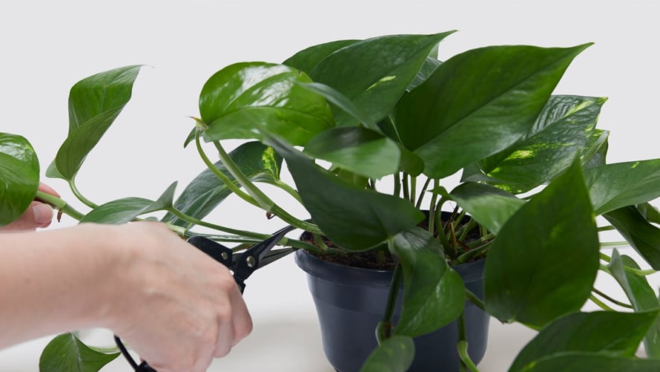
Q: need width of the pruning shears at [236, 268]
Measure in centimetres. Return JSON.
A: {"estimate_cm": 5.0}
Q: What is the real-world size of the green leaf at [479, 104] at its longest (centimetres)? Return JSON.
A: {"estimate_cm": 12.5}
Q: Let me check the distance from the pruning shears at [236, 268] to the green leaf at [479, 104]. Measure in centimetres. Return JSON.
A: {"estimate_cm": 20.5}
